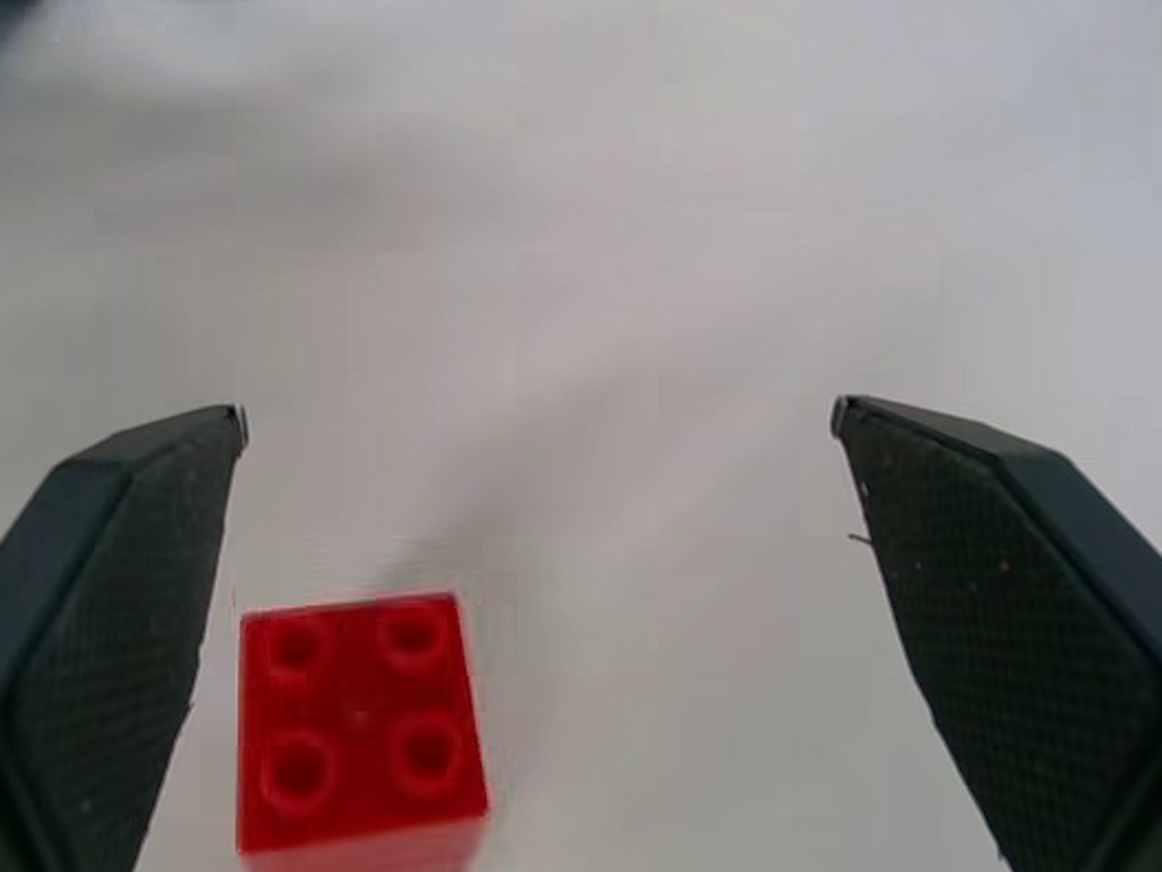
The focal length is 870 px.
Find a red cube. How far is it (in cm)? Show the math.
Location: (364, 789)
Edge pixels: (240, 740), (478, 740)
Apparent size = 478 - 240 = 238 px
Actual size ≈ 3.1 cm
Distance = focal length × actual size / apparent size = 870 × 3.1 / 238 = 11.3 cm
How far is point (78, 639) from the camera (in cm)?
6.2
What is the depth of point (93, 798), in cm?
6.3
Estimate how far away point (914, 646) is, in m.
0.09
